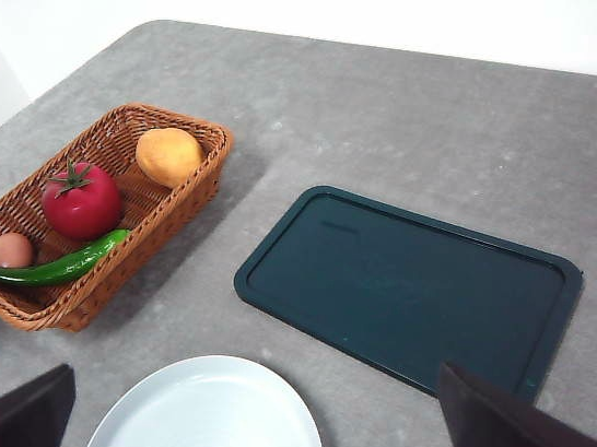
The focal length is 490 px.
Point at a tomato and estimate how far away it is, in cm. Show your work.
Pixel: (80, 197)
Edge pixels: (56, 229), (109, 176)
Size in pixels = sqrt((109 - 56)**2 + (229 - 176)**2) = 75 px
True size ~ 7.9 cm
Depth = focal length * true size / size in pixels = 490 * 7.9 / 75 = 51.6 cm
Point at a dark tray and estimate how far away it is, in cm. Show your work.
Pixel: (408, 292)
Edge pixels: (254, 251), (556, 344)
Size in pixels = sqrt((556 - 254)**2 + (344 - 251)**2) = 316 px
True size ~ 26.5 cm
Depth = focal length * true size / size in pixels = 490 * 26.5 / 316 = 41.1 cm
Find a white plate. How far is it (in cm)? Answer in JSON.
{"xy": [211, 442], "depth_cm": 38.1}
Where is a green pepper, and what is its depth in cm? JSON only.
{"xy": [70, 267], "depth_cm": 48.9}
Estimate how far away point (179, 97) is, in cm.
71.7
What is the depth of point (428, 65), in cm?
63.8
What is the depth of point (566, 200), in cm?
45.9
